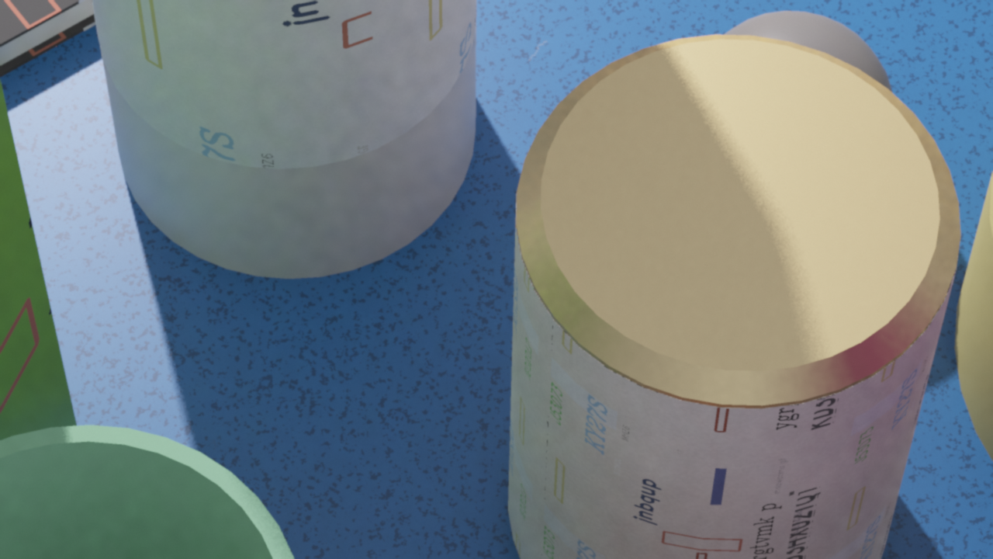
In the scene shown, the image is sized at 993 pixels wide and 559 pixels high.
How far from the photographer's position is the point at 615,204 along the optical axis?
0.49 m

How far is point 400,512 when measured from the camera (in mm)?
588

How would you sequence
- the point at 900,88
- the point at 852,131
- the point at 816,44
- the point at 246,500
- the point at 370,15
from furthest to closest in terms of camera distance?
the point at 900,88 > the point at 816,44 > the point at 370,15 > the point at 852,131 > the point at 246,500

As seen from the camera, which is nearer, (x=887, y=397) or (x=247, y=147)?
(x=887, y=397)

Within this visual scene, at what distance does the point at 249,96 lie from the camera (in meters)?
0.56

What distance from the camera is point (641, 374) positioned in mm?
481

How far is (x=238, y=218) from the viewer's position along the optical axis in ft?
1.97

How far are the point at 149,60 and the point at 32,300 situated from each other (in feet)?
0.22

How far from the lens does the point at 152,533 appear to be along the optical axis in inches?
19.36

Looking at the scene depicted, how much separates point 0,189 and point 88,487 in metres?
0.05

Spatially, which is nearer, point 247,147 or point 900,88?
point 247,147

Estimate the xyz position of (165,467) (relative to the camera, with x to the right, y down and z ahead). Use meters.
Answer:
(-0.052, 0.030, 0.475)

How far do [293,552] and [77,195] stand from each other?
9.6 cm

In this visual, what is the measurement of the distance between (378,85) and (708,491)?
11.3 cm

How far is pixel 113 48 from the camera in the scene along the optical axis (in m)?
0.58

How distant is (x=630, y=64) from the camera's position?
51.0cm

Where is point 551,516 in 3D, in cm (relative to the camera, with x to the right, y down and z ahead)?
(1.0, 4.3, 54.3)
